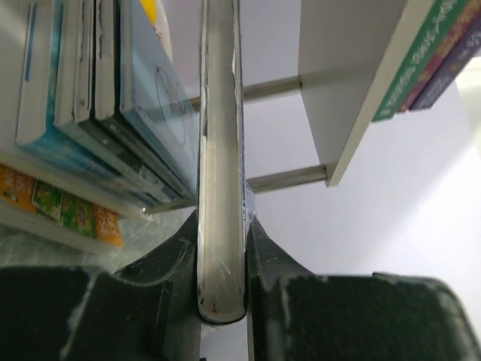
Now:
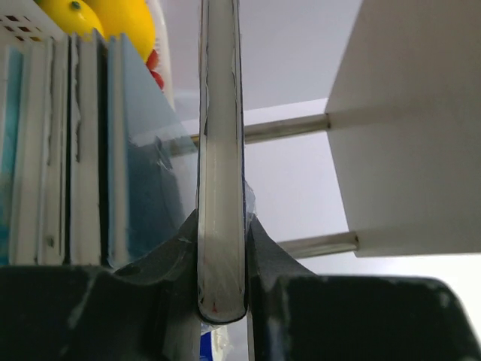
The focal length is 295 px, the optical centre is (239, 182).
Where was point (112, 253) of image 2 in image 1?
[123, 104]
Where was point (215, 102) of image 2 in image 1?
moved
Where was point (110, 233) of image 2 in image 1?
[121, 94]
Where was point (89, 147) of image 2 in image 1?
[109, 48]
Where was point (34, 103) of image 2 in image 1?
[71, 27]
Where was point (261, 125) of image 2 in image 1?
[245, 88]
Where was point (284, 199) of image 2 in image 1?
hidden
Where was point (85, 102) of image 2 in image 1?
[106, 23]
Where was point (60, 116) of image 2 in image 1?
[89, 32]
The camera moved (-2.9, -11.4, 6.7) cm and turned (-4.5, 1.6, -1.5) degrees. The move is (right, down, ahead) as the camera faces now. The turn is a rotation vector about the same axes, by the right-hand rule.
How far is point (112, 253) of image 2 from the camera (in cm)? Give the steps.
Match in image 1: (123, 104)
Lens distortion: small
Corrected for the turn = (123, 104) rotated by (4.5, -1.6, 1.5) degrees = (113, 74)
Parallax in y = 74 - 253 = -179 px
Pixels from centre = 74 - 182 = -108 px
Depth = (focal length * move down - pixels from centre * move ahead) / parallax = (295 * (-11.4) - (-108) * 6.7) / (-179) = (-3363 - (-723.6)) / (-179) = -2639.4 / (-179) = 14.7 cm
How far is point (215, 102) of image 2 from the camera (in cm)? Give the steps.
Match in image 1: it moved, so can't triangulate
Depth ≈ 10.6 cm
